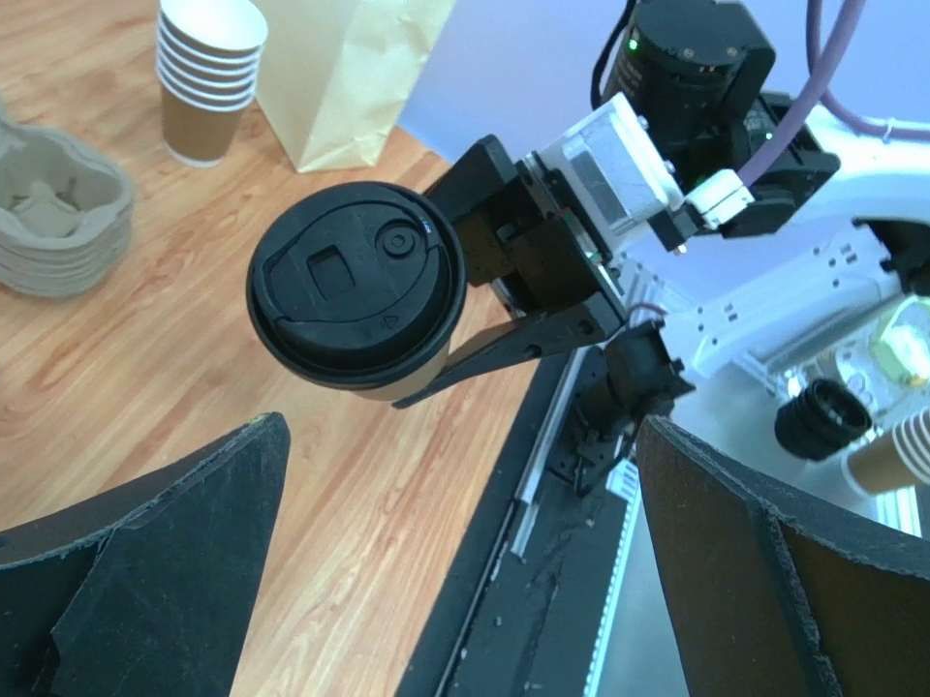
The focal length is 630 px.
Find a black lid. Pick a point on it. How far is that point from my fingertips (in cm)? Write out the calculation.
Where the fingertips would meet: pixel (462, 434), depth ≈ 14.9 cm
Black lid: pixel (355, 284), depth ≈ 24.2 cm
Forward = object depth - fingertip depth = 24.2 - 14.9 = 9.3 cm
Right of the fingertips ≈ -4.2 cm
Down from the fingertips ≈ -4.6 cm
Total distance = √(forward² + right² + down²) = √(9.3² + (-4.2)² + (-4.6)²) = 11.2 cm
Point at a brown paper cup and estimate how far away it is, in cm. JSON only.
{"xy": [200, 129], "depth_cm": 60.7}
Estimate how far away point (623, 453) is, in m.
0.703
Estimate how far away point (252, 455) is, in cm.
12.4
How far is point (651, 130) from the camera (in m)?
0.308
